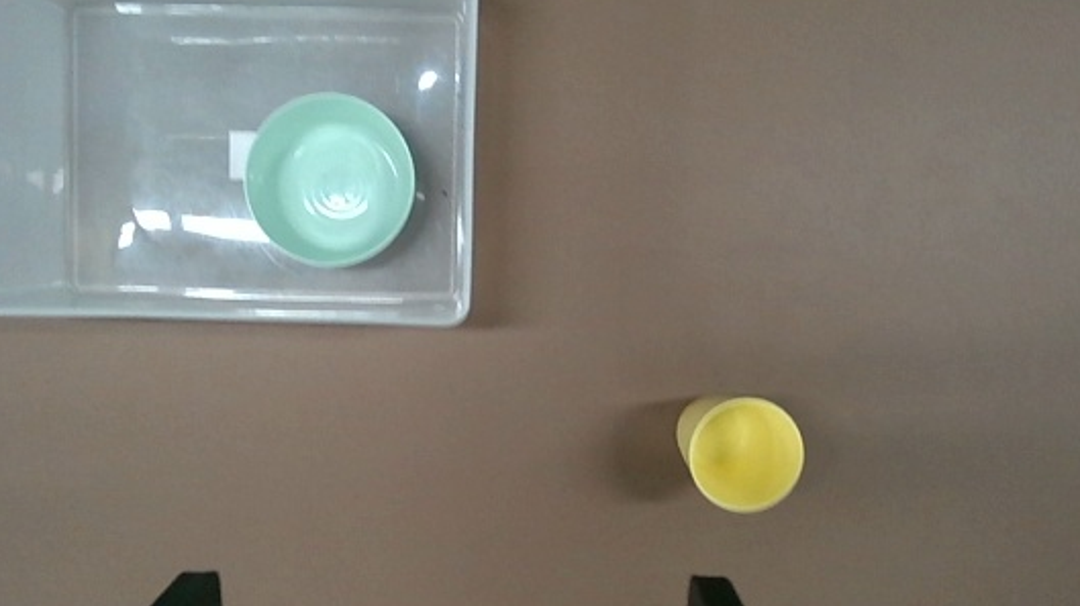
(1) How wide must the gripper open to fit around the yellow cup at x=740, y=443, in centimetres?
Solution: 8.1
(2) Do you know how wide the mint-green bowl at x=327, y=174 is, in centimetres?
Solution: 12.1
